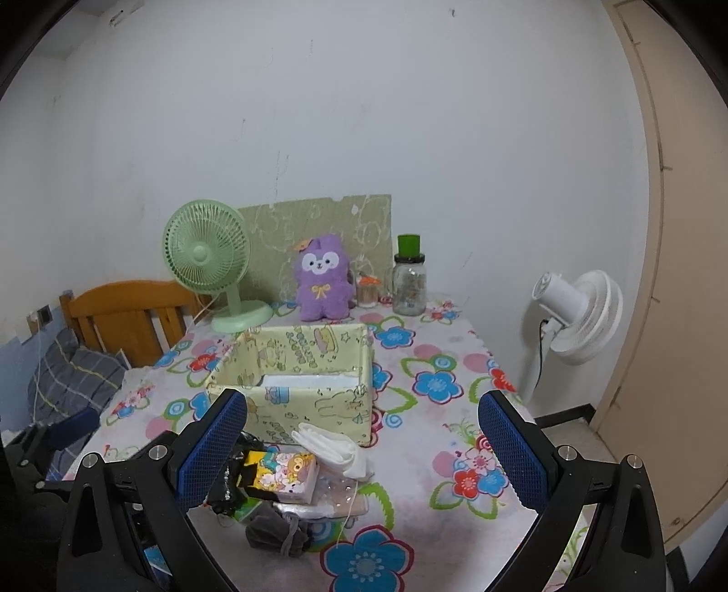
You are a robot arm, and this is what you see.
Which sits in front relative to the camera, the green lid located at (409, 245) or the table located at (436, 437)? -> the table
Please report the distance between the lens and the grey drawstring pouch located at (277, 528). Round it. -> 0.18 m
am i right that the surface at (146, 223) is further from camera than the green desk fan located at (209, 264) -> yes
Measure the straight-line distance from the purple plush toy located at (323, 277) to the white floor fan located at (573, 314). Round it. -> 0.67 m
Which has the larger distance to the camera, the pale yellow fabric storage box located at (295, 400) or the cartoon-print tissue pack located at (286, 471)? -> the pale yellow fabric storage box
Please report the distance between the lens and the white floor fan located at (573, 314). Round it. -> 0.60 m
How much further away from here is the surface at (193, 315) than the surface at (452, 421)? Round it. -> 0.42 m
